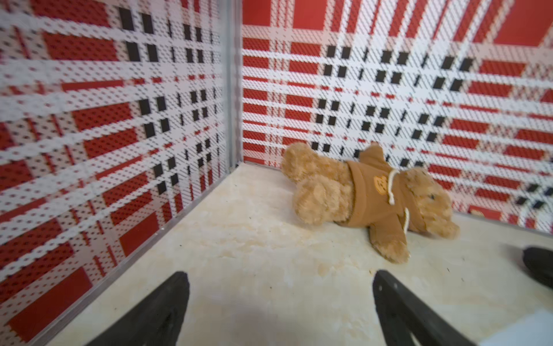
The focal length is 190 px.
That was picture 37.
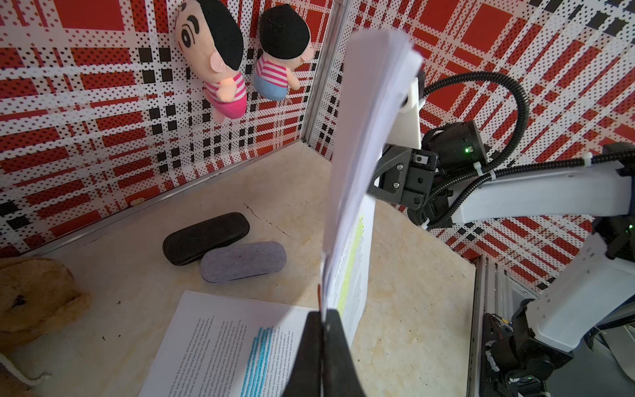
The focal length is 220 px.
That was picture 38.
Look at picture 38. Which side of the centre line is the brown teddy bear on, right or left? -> left
